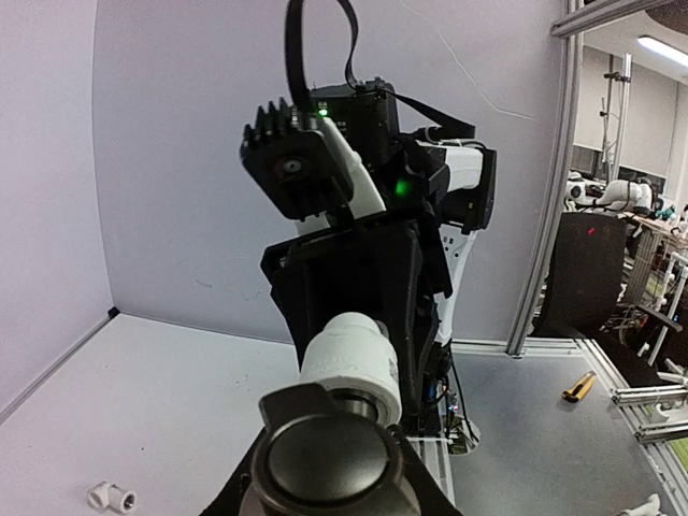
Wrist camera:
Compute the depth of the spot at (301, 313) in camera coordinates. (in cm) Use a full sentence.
Along the camera's viewing axis, the spot at (301, 313) is 17.4 cm out.
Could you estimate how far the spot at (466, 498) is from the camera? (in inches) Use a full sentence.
The range from the camera to the spot at (466, 498) is 17.2 in.
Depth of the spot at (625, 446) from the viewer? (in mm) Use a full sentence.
The camera is separated from the spot at (625, 446) by 479 mm.
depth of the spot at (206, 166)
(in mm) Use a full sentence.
The depth of the spot at (206, 166) is 738 mm.
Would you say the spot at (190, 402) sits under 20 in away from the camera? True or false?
false
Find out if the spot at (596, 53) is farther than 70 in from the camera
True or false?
true
